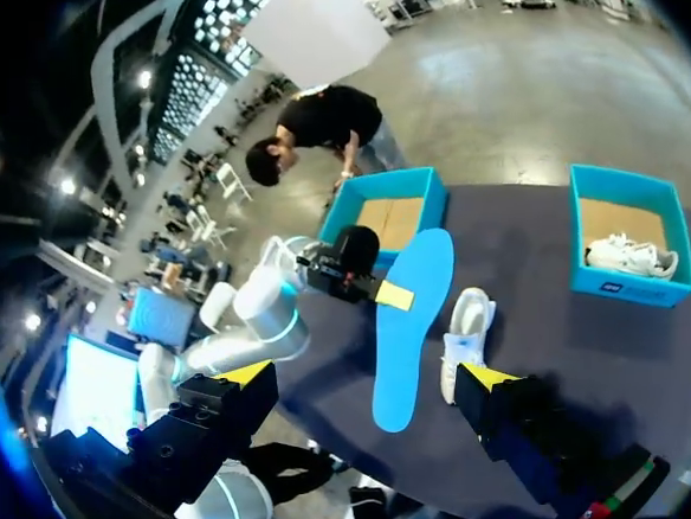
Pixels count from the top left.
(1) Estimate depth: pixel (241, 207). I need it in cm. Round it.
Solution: 436 centimetres
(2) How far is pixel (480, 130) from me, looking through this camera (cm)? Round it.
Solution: 180 centimetres
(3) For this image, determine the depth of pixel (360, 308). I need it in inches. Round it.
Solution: 32 inches
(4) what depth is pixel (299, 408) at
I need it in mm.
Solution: 785 millimetres
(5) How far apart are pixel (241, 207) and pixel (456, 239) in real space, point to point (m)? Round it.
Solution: 4.42 metres
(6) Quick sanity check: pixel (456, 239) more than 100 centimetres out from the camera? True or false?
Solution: false
